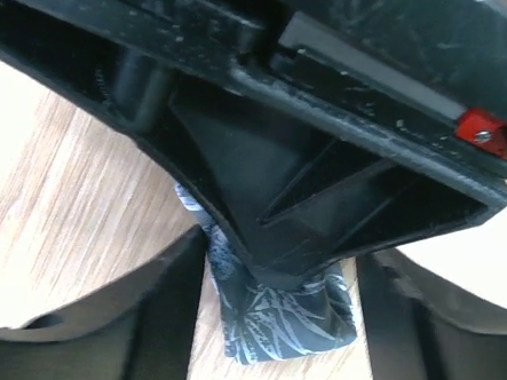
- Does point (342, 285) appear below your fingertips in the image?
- Yes.
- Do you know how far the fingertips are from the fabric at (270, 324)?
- 2.9 centimeters from the fingertips.
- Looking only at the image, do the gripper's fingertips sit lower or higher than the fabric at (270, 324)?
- The gripper's fingertips are higher in the image.
